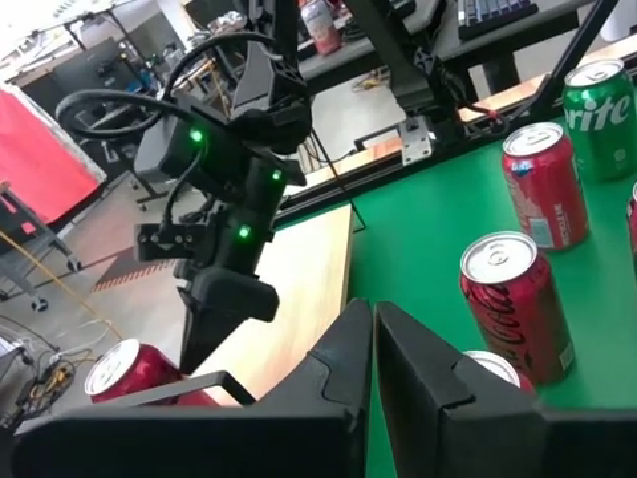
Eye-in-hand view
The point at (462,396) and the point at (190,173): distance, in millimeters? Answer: approx. 317 mm
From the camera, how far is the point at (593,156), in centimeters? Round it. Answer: approx. 47 cm
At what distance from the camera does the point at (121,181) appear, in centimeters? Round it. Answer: approx. 579 cm
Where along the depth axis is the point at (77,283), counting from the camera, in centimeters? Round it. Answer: approx. 382 cm
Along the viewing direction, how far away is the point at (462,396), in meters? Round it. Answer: approx. 0.06 m
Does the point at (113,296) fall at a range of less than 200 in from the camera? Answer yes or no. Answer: yes
